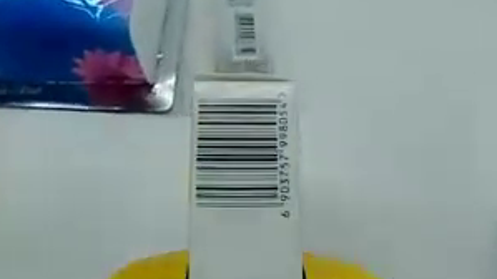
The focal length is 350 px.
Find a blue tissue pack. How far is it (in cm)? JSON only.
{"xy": [39, 32], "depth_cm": 14.4}
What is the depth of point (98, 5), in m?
0.142
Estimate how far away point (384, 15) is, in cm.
21.5
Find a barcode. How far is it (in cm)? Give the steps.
Pixel: (235, 166)
Opposite edges: (238, 100), (238, 206)
Apparent span = 206 - 100 = 106 px
Physical span ≈ 2.5 cm
Distance = focal length * physical span / apparent span = 350 * 2.5 / 106 = 8.3 cm
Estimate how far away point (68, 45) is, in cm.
15.0
